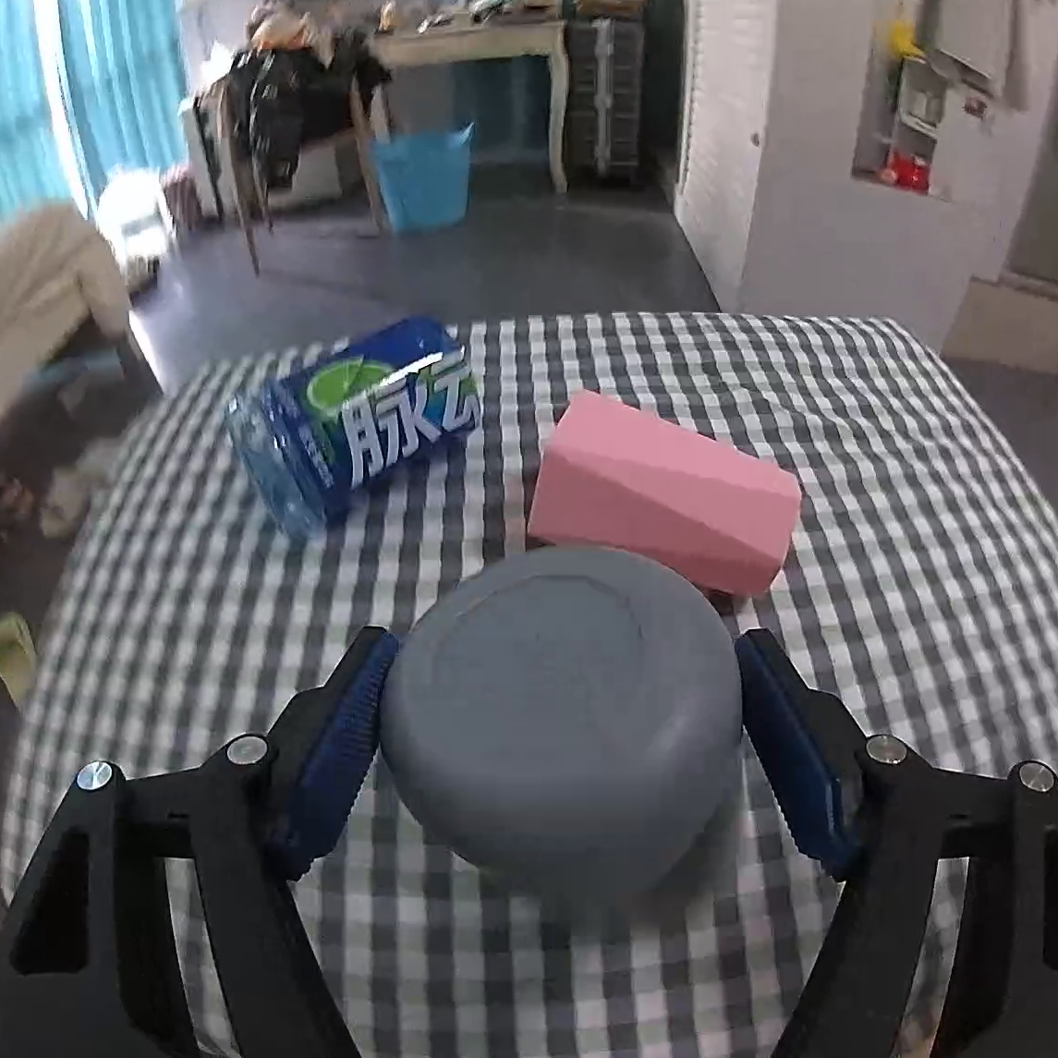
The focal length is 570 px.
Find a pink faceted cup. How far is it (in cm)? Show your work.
Location: (663, 493)
Opposite edges: (542, 458), (791, 535)
Apparent size = √((791 - 542)² + (535 - 458)²) = 261 px
Real size ≈ 9.7 cm
Distance = focal length · real size / apparent size = 570 · 9.7 / 261 = 21.2 cm
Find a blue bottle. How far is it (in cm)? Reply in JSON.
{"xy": [358, 434], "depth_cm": 23.1}
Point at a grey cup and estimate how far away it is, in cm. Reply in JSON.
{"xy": [564, 721], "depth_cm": 8.5}
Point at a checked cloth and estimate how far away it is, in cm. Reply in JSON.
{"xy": [909, 485], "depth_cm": 27.5}
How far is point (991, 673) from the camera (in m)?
0.197
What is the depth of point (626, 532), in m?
0.210
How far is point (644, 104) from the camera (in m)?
1.841
